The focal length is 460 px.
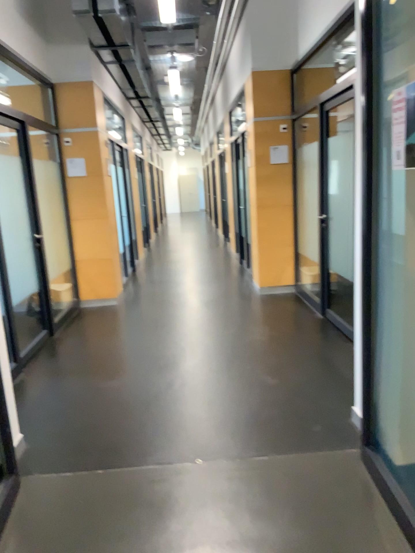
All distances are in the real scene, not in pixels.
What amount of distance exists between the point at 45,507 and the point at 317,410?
1.60 m

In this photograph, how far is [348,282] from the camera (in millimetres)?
3951

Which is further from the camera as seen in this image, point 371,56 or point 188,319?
point 188,319

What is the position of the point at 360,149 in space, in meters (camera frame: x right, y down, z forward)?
(0.72, -0.59, 2.19)

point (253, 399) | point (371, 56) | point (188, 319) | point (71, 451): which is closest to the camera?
point (371, 56)

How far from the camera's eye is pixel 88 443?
263cm

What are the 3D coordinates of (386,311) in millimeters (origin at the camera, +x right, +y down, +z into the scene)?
(826, 167, 2148)

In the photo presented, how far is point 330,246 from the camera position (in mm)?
4383

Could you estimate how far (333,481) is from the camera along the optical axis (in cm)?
218

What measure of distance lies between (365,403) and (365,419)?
79 millimetres

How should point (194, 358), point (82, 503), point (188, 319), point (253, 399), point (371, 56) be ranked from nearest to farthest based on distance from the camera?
point (371, 56)
point (82, 503)
point (253, 399)
point (194, 358)
point (188, 319)

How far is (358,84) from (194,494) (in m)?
2.06

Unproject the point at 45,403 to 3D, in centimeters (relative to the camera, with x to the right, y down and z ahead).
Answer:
(-110, 87, 314)

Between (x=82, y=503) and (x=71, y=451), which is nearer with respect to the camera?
(x=82, y=503)

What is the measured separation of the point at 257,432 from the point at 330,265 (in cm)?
220

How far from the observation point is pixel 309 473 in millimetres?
2252

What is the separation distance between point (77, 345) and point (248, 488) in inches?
102

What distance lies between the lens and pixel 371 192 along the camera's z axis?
2125 mm

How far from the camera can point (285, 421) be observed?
2738mm

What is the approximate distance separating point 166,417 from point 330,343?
1754 mm

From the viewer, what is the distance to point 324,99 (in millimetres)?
4023

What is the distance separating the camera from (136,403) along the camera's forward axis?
121 inches

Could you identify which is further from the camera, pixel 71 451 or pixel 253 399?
pixel 253 399
